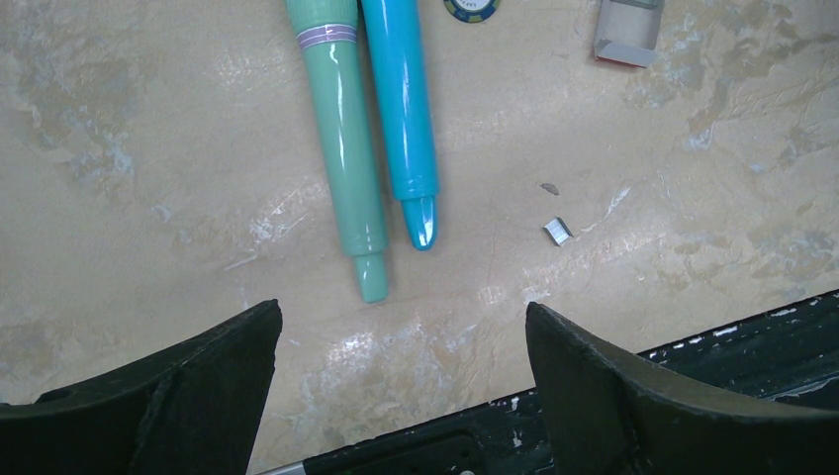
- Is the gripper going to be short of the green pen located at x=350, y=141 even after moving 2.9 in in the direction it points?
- Yes.
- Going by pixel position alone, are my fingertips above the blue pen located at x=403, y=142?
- No.
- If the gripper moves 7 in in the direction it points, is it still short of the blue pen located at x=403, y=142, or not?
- No.
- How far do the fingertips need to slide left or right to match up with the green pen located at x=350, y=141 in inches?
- 1.5 in left or so.
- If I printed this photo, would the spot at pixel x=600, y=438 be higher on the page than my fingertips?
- No.
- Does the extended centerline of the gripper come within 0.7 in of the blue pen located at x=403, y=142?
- No.
